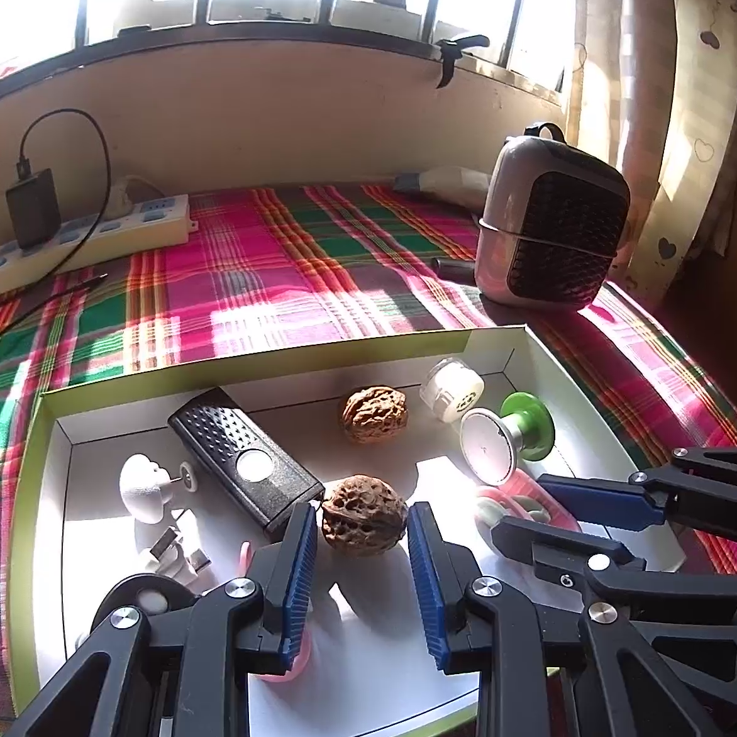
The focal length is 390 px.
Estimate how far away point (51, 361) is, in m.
0.182
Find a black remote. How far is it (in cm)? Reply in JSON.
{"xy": [242, 456], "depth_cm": 13.5}
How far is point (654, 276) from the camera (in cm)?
65.9
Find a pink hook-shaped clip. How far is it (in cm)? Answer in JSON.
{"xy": [519, 497], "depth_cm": 14.9}
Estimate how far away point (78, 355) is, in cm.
18.6
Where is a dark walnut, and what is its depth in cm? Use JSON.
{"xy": [363, 516], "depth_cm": 11.1}
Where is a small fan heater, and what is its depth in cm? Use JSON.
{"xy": [550, 233], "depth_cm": 22.1}
